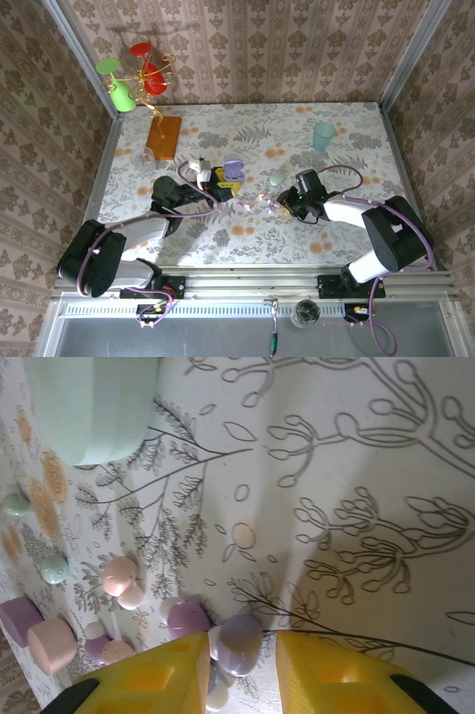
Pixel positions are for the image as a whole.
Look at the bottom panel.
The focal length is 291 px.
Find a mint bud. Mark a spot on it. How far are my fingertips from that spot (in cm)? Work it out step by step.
Where the fingertips would meet: at (243, 645), depth ≈ 9.3 cm
Mint bud: at (55, 568), depth ≈ 19.4 cm
Forward = object depth − fingertip depth = 19.4 − 9.3 = 10.1 cm
Right of the fingertips ≈ -12.6 cm
Down from the fingertips ≈ -1.4 cm
Distance = √(forward² + right² + down²) = √(10.1² + (-12.6)² + (-1.4)²) = 16.2 cm
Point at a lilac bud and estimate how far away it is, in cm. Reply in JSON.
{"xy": [187, 619], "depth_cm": 11.0}
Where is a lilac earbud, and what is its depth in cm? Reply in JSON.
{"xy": [244, 638], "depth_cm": 9.4}
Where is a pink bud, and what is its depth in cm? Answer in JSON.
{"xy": [120, 574], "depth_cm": 13.1}
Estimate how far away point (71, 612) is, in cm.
23.3
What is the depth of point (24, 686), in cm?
60.3
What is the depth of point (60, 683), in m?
0.353
